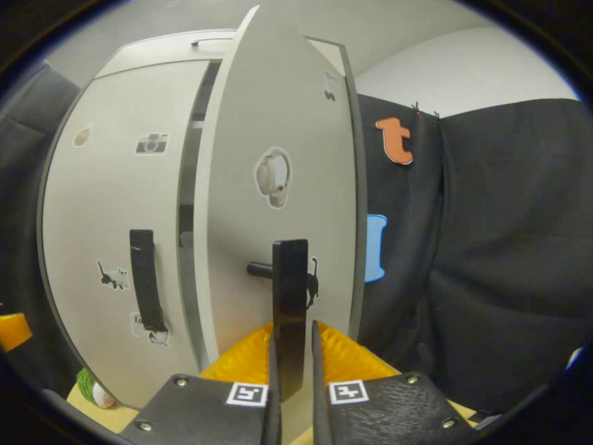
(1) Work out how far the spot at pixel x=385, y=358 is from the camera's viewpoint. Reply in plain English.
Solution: The z-distance from the camera to the spot at pixel x=385, y=358 is 879 mm.
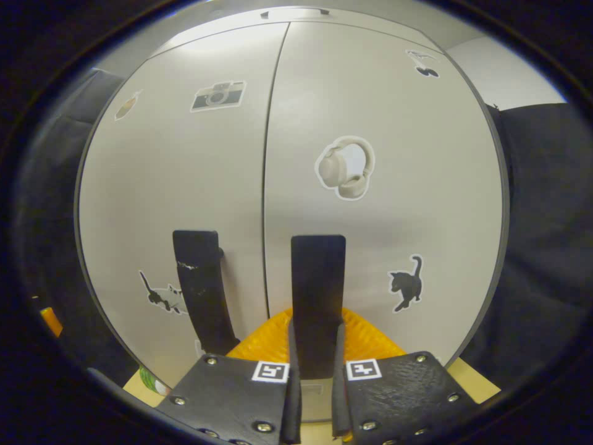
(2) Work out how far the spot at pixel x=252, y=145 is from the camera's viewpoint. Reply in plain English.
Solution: The z-distance from the camera to the spot at pixel x=252, y=145 is 145 mm.
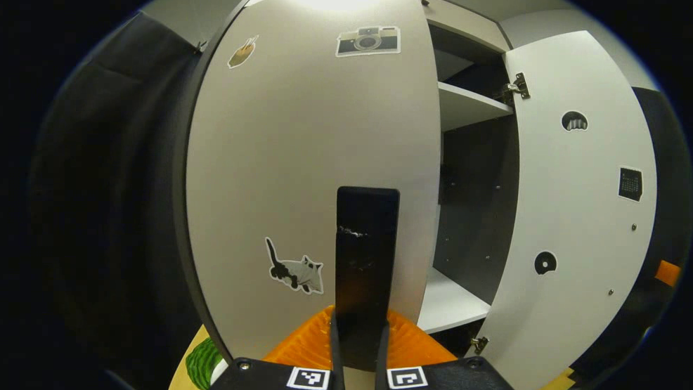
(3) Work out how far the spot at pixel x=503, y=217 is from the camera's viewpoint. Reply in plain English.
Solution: The z-distance from the camera to the spot at pixel x=503, y=217 is 339 mm.
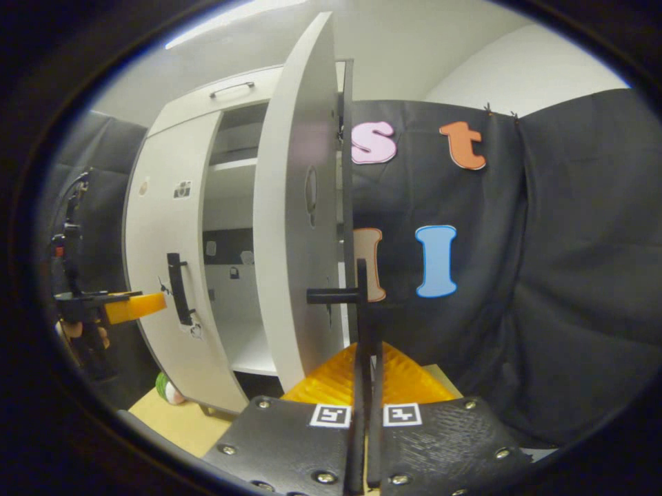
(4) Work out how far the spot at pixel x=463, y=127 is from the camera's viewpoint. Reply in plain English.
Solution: The z-distance from the camera to the spot at pixel x=463, y=127 is 704 mm.
